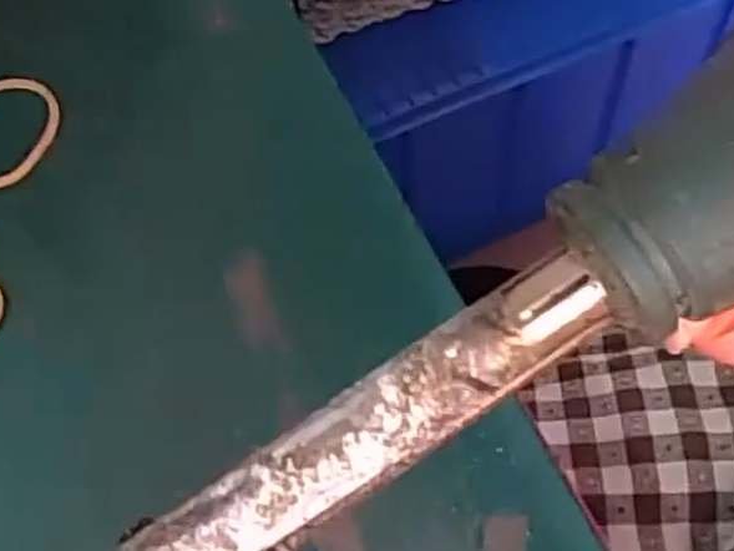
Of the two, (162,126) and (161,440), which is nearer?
(161,440)

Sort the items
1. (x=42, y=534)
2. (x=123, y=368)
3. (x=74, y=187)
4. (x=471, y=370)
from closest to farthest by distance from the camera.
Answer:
1. (x=471, y=370)
2. (x=42, y=534)
3. (x=123, y=368)
4. (x=74, y=187)

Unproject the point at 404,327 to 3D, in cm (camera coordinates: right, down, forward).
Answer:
(0.9, 1.3, 22.6)

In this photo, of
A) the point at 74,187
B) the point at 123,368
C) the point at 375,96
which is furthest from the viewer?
the point at 375,96

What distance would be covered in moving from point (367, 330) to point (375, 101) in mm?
679

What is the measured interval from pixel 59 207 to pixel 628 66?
0.789 m

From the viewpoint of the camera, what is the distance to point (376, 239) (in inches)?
9.30

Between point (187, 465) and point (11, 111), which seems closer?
point (187, 465)

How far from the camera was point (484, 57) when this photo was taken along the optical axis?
895 millimetres

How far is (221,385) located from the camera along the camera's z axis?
0.227 meters

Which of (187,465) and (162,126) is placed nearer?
(187,465)

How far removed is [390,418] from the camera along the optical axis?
0.439 feet

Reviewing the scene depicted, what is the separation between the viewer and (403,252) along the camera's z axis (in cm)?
23.4

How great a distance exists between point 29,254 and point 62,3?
0.087 meters

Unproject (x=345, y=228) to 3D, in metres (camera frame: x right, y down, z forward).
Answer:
(-0.005, -0.012, 0.239)

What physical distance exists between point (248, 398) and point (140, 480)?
3.1cm

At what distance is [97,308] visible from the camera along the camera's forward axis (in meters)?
0.237

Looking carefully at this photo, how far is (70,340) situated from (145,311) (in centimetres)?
1.9

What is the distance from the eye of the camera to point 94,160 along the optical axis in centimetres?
25.8

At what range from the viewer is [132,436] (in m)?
0.221

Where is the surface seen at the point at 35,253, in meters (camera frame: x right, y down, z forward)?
(-0.085, -0.006, 0.244)

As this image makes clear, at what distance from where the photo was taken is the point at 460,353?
134 millimetres
